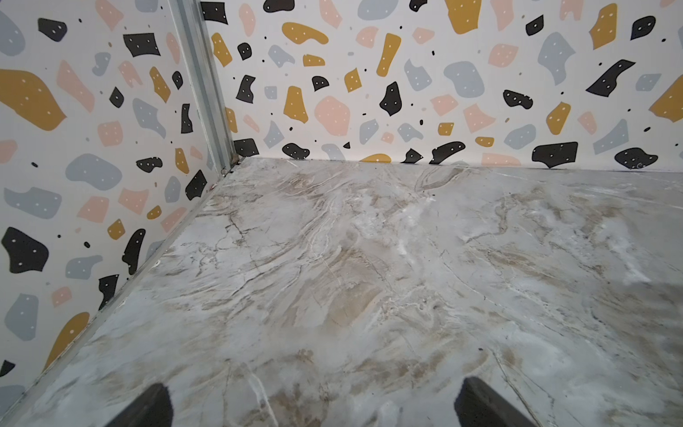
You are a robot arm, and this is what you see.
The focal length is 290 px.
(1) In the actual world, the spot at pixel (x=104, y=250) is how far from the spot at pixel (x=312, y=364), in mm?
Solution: Roughly 272 mm
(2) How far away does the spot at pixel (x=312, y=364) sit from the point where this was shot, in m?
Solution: Roughly 0.212 m
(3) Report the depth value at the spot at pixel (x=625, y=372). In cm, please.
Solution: Roughly 21.3 cm
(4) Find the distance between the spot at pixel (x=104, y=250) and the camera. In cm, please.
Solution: Roughly 30.8 cm
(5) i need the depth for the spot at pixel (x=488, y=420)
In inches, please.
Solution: Roughly 3.2 in
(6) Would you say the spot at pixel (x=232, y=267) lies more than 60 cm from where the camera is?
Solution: Nope
